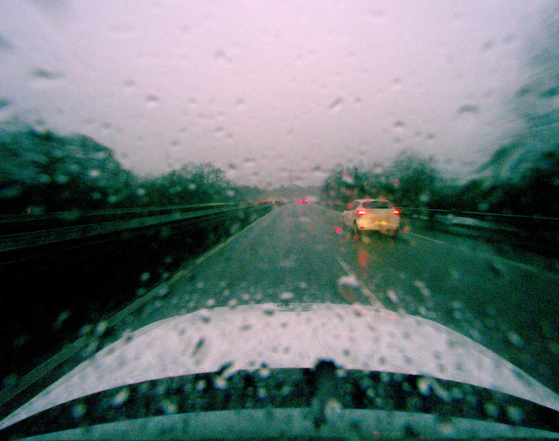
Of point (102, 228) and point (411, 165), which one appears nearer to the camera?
point (102, 228)

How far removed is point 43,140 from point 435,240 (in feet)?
96.8

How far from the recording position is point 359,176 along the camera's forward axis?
180 ft

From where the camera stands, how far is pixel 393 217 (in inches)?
392

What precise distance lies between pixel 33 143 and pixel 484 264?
98.5ft

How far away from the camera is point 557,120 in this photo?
468 inches

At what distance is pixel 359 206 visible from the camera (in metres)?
10.1

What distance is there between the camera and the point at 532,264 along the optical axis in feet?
20.2

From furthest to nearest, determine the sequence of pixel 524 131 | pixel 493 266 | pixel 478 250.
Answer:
pixel 524 131 → pixel 478 250 → pixel 493 266

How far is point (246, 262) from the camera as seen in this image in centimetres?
705

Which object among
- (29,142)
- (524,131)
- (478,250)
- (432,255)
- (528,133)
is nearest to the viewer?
(432,255)

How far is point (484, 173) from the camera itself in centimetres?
2503

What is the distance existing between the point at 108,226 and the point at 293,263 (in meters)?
4.20

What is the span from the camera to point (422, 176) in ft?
114

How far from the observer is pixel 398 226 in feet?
32.6

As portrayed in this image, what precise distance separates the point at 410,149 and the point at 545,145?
2165 centimetres

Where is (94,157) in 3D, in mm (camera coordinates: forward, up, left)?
(31035, 6830, 20092)

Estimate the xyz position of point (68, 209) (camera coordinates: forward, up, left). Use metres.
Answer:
(26.37, 1.09, 19.13)

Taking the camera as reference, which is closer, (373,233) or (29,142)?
(373,233)

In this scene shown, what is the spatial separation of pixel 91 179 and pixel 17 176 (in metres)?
8.45

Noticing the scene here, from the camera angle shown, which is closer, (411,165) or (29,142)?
(29,142)

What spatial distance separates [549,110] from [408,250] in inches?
449

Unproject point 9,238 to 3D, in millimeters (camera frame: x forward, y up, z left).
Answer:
(4045, -227, 3720)
